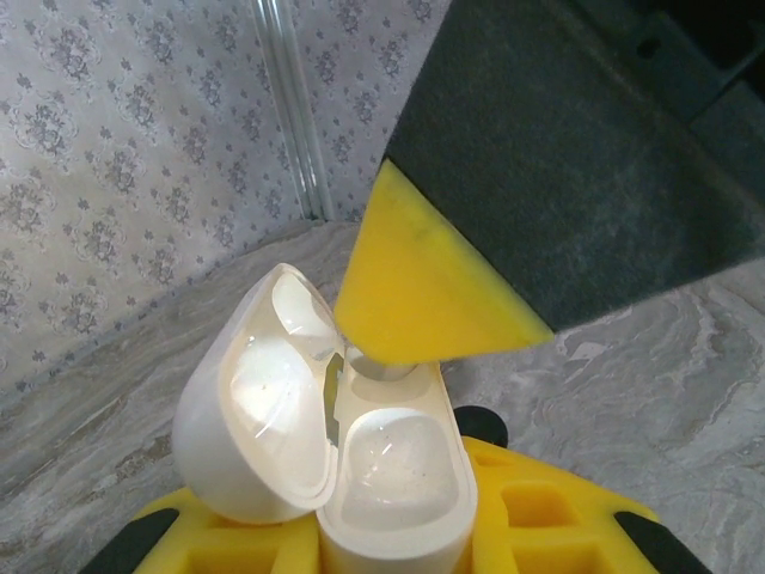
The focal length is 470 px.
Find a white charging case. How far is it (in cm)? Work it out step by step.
Pixel: (293, 427)
Opposite edges: (205, 356), (469, 535)
Size in the image = sqrt((469 - 205)^2 + (535 - 356)^2) = 319 px
Real size: about 4.1 cm
Distance = focal length * real size / size in the image = 470 * 4.1 / 319 = 6.0 cm
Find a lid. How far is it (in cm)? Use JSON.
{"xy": [261, 463], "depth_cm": 5.5}
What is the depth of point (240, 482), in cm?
5.5
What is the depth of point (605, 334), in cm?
42.7
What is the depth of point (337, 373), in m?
0.08
